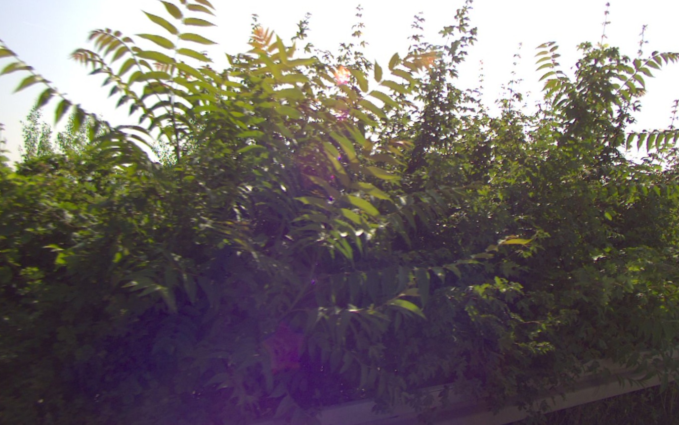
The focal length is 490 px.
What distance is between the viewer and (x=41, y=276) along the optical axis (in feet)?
6.02

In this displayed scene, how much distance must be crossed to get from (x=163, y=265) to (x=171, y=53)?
728mm

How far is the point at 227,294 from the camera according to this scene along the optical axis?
1827mm

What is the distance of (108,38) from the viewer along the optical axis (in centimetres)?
169

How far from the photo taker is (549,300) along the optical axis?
2793mm

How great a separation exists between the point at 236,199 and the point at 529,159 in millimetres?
1912

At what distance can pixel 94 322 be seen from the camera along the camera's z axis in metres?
1.85

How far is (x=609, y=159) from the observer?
13.3 ft

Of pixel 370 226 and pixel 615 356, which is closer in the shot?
pixel 370 226

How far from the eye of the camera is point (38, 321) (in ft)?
5.57

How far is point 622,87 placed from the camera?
305 cm

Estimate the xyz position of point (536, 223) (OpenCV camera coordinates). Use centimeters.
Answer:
(108, 6, 273)

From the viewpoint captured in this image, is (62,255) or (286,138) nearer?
(286,138)

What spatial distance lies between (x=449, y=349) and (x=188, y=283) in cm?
119

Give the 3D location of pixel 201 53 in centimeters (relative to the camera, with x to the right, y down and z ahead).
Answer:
(-47, -51, 165)

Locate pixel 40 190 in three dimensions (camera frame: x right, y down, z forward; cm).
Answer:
(-119, -8, 189)

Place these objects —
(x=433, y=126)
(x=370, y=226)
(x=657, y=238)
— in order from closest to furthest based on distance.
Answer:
(x=370, y=226) < (x=433, y=126) < (x=657, y=238)

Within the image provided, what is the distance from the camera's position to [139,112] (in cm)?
198

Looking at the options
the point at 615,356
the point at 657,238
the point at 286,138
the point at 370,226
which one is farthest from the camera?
the point at 657,238

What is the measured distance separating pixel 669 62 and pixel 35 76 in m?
3.08

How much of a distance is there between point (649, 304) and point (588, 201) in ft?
2.22

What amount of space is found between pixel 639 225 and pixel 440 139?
2.09 m
